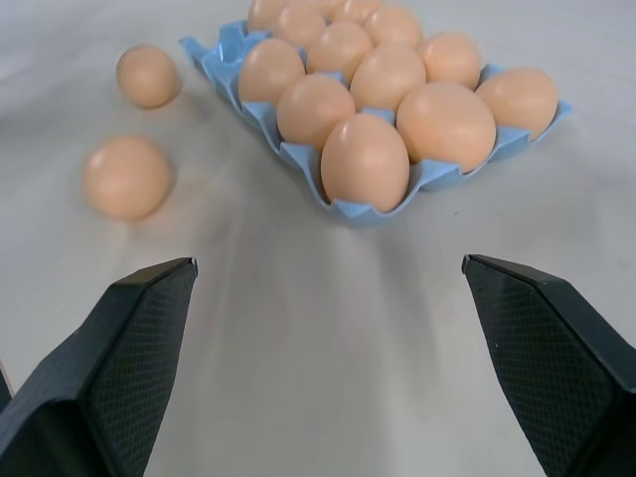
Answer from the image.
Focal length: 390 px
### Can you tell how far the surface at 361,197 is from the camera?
6.6 inches

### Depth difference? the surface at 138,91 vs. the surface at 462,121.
3.5 inches

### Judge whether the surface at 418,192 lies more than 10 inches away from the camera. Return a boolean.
False

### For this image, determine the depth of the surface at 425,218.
7.7 inches

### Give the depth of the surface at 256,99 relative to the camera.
8.6 inches

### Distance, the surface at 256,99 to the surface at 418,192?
4.0 inches

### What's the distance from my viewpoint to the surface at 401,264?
7.0 inches

